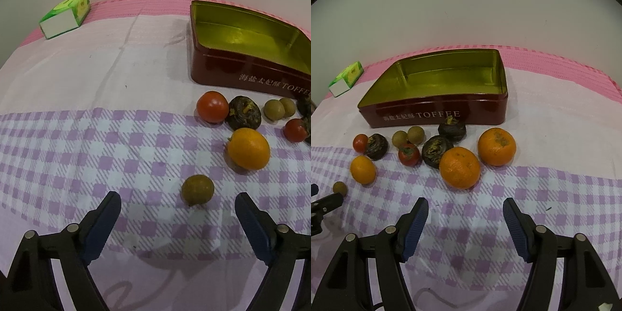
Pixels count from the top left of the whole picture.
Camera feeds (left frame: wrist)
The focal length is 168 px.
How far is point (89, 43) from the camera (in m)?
0.225
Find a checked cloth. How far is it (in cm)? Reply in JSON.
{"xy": [68, 148], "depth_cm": 15.2}
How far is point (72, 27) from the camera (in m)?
0.251
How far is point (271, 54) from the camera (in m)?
0.229
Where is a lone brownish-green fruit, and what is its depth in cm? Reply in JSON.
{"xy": [197, 190], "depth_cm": 12.4}
